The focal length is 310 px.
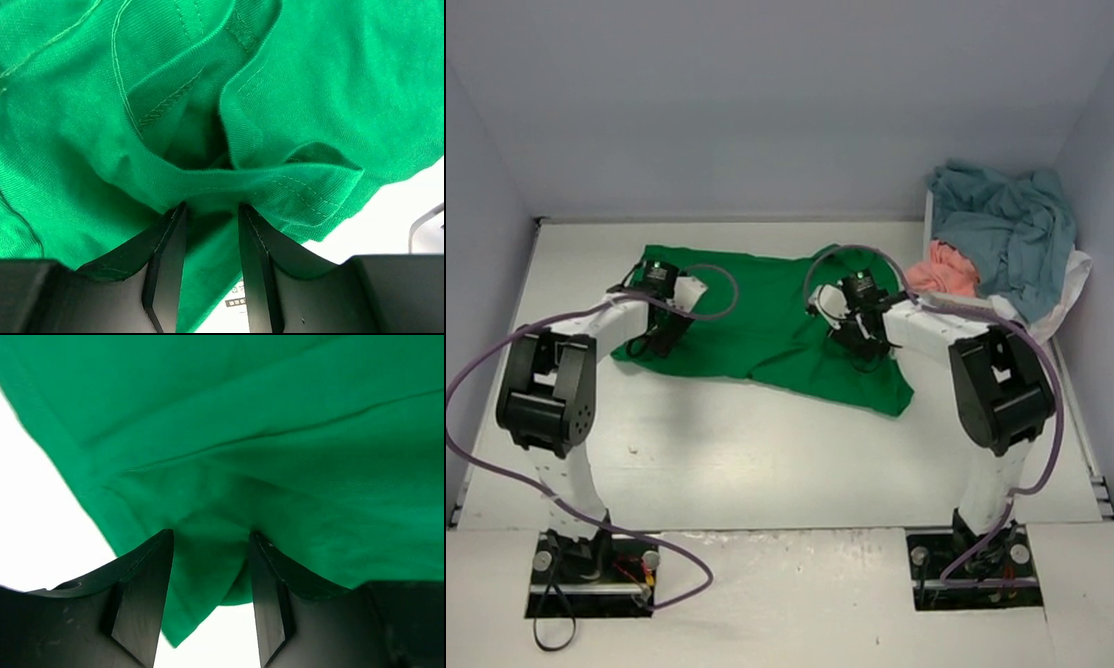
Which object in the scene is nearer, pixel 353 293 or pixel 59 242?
pixel 353 293

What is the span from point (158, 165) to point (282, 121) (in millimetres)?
61

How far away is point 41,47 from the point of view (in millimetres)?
111

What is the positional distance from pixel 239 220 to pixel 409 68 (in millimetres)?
116

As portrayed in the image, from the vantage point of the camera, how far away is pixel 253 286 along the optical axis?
91mm

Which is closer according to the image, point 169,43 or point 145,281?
point 145,281

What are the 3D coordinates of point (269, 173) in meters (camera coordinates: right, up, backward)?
(0.021, -0.003, -0.141)

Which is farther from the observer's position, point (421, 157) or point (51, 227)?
point (421, 157)

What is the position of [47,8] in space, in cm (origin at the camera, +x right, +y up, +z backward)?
(-6.4, 5.8, -10.9)

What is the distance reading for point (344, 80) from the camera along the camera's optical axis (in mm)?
149

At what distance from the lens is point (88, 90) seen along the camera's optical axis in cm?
12.1

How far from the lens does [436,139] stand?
17.0cm

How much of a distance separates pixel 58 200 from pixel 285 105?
108 mm

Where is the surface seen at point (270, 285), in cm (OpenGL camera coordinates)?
(1.0, -2.4, -6.1)

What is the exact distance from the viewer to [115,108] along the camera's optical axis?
0.124m

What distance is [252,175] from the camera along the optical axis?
138 mm

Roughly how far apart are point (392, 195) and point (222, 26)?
0.545 feet

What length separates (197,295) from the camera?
15.5 cm

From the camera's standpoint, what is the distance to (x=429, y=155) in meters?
0.173

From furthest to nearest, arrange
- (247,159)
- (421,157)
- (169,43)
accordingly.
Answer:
(421,157), (247,159), (169,43)

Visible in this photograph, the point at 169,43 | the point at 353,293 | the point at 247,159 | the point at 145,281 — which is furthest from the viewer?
the point at 247,159

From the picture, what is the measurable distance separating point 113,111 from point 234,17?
0.063 m

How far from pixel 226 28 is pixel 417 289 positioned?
0.119 m
